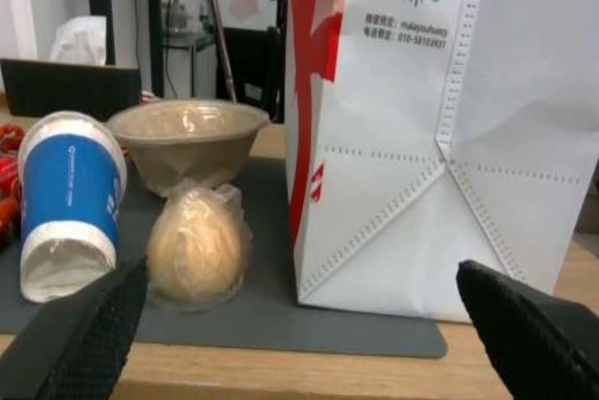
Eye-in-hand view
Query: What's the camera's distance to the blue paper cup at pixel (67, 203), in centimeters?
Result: Somewhere near 29.1cm.
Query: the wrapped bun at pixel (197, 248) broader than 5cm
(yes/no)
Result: Yes
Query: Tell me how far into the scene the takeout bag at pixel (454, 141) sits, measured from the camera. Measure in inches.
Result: 10.3in or so.
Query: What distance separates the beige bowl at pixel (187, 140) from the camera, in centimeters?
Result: Somewhere near 40.8cm.
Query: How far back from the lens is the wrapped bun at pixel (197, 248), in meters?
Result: Somewhere near 0.283m.
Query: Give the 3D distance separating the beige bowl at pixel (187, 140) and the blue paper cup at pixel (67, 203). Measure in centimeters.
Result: Somewhere around 14.9cm.
